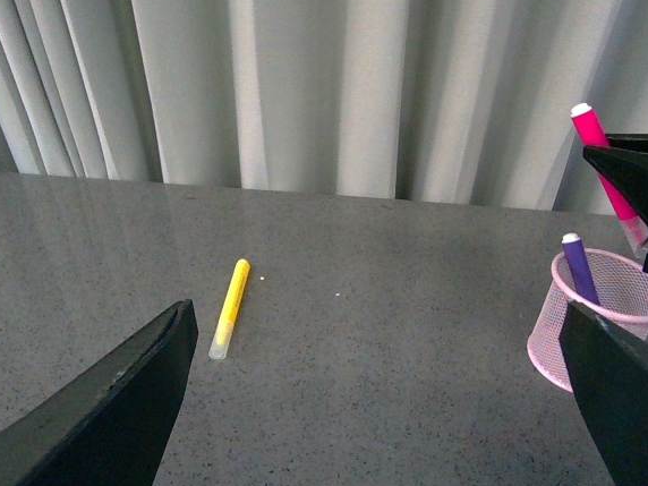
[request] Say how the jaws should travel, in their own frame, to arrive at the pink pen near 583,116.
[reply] right by 16.7 centimeters; down by 2.2 centimeters; forward by 23.1 centimeters
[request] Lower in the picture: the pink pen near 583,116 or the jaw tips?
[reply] the jaw tips
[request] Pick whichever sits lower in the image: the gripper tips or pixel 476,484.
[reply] pixel 476,484
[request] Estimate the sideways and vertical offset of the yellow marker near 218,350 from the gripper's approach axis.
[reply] left by 11.1 centimeters; down by 23.0 centimeters
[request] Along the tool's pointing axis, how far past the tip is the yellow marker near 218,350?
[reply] 21.6 centimeters
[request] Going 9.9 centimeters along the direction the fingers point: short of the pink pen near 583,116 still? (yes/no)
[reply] yes
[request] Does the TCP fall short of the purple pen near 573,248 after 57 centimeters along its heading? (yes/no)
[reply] no
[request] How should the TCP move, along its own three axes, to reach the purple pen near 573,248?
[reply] right by 19.2 centimeters; down by 13.6 centimeters; forward by 23.7 centimeters
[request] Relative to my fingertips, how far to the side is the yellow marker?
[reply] left by 11.1 centimeters
